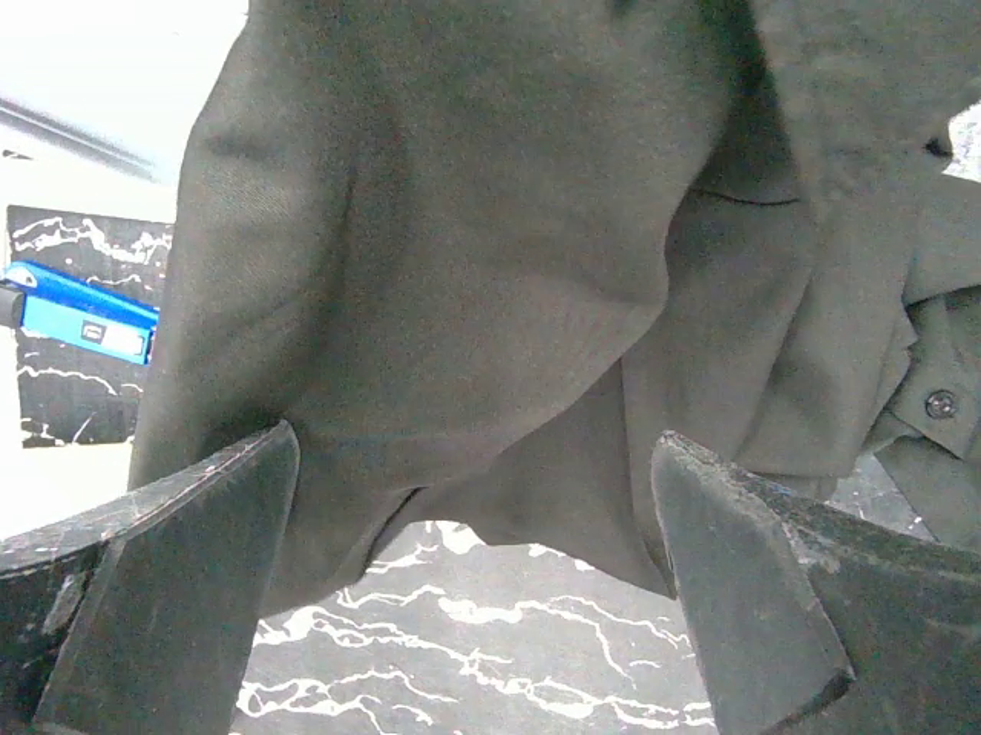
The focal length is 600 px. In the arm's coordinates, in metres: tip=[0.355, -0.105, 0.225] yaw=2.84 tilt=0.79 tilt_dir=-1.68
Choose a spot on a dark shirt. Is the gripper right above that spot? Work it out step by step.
Dark shirt: at (491, 276)
Where the gripper would land: (480, 439)
Gap right in the image: about 0.004 m
Gap up in the image: about 0.042 m
Image right, in the arm's axes = (cos(yaw), sin(yaw)) = (cos(2.84), sin(2.84)) = (-0.955, 0.297)
Image up, in the arm's axes = (-sin(yaw), cos(yaw)) = (-0.297, -0.955)
Move = gap right * image right + gap up * image up = 0.004 * (-0.955, 0.297) + 0.042 * (-0.297, -0.955) = (-0.016, -0.039) m
Goal = tip + move = (0.355, -0.105) + (-0.016, -0.039) = (0.339, -0.144) m
Distance to move = sqrt((-0.016)^2 + (-0.039)^2) = 0.042 m
Lined up (within 0.02 m)? 0.042 >= 0.02, so no
